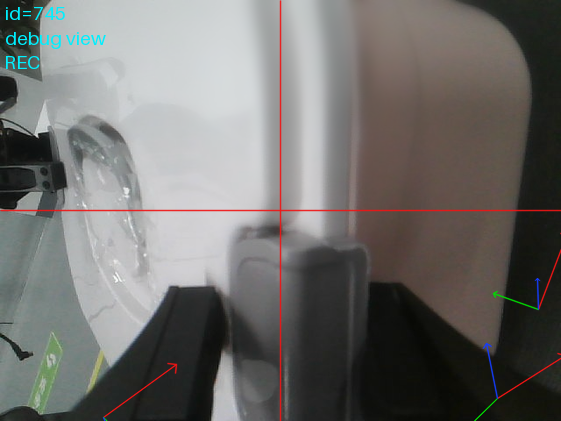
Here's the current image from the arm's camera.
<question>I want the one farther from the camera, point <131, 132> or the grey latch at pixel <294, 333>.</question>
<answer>point <131, 132></answer>
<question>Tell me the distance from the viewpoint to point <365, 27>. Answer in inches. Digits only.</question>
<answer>3.6</answer>
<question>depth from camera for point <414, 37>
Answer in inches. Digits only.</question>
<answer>4.0</answer>
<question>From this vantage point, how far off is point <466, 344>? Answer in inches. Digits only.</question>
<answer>3.4</answer>
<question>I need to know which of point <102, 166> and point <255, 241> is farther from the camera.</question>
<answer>point <102, 166></answer>
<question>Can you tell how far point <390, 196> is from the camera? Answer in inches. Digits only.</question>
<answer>4.2</answer>
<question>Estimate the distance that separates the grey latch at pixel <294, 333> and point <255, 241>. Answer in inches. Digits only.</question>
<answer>0.8</answer>
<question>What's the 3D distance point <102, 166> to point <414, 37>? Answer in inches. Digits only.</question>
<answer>6.2</answer>
